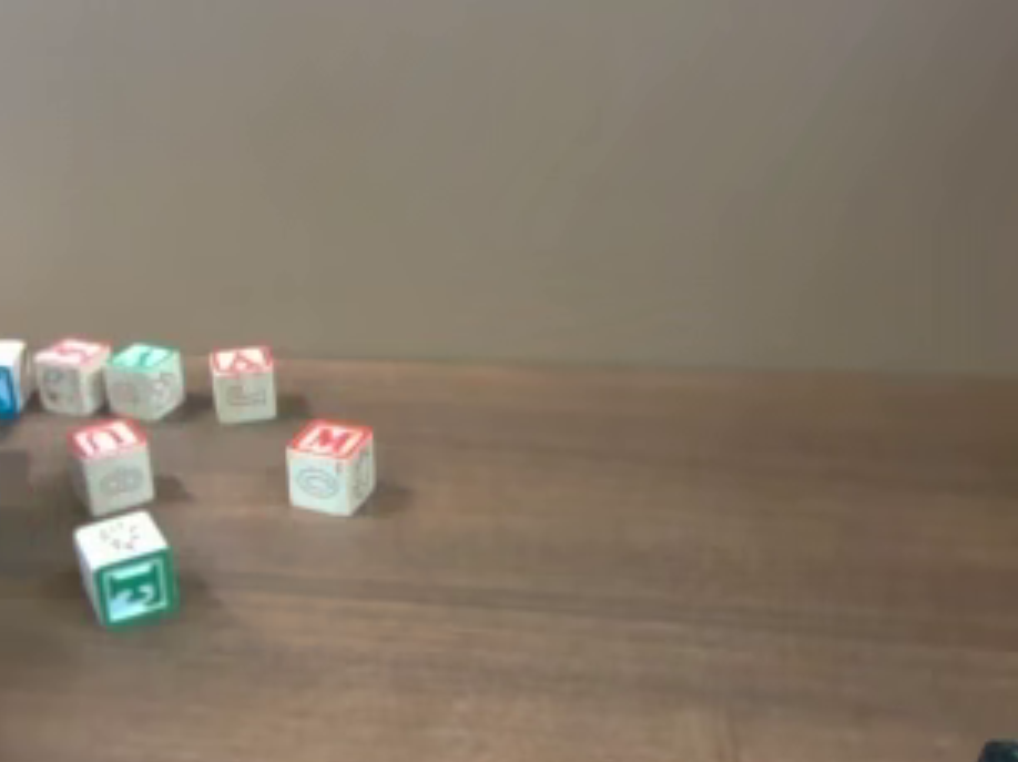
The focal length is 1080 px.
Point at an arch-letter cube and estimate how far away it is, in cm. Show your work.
Position in the image: (331, 450)
Endpoints: (331, 424), (331, 514)
Size in pixels = 514 - 424 = 90 px
Actual size ≈ 4.0 cm
Distance = focal length · actual size / size in pixels = 1080 · 4.0 / 90 = 48.0 cm
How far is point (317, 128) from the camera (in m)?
0.59
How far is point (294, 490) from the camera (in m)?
0.49
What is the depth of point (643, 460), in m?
0.53
